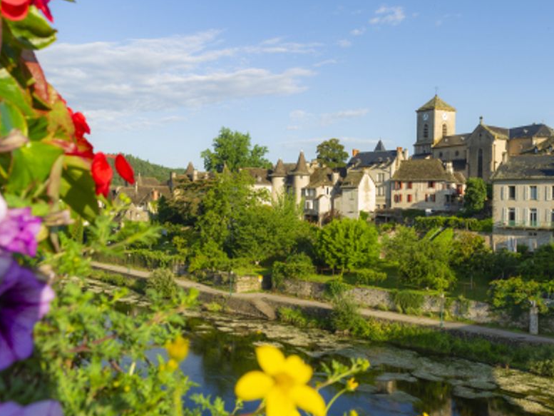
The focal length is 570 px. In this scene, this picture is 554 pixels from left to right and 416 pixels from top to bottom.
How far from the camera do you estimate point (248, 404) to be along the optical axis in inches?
336

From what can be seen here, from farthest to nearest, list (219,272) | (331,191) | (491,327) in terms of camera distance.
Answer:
(331,191), (219,272), (491,327)

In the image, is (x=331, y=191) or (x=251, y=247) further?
(x=331, y=191)

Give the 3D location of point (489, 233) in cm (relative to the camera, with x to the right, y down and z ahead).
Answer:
(1763, 213, 4635)

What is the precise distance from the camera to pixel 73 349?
4.68 feet

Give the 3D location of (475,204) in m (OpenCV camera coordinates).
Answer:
(18.82, -0.34, 52.87)

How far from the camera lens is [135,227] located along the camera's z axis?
1593 mm

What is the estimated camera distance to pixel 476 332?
29.5 metres

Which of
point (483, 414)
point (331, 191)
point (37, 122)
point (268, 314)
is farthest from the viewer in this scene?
point (331, 191)

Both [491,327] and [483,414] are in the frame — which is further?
[491,327]

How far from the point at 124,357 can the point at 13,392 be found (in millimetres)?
729

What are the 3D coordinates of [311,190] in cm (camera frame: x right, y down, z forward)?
(409, -200, 6593)

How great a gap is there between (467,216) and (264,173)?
2973 cm

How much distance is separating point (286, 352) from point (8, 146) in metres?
26.1

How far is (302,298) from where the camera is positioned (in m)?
39.4

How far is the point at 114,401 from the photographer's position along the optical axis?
155 centimetres

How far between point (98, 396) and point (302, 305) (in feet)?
116

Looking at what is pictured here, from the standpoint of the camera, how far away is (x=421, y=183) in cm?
5959

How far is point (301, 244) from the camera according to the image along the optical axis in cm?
4798

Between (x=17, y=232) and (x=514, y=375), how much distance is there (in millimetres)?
27697

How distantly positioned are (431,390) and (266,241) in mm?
26571

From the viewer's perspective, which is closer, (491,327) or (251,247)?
(491,327)

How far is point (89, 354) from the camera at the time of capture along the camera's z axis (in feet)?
5.47
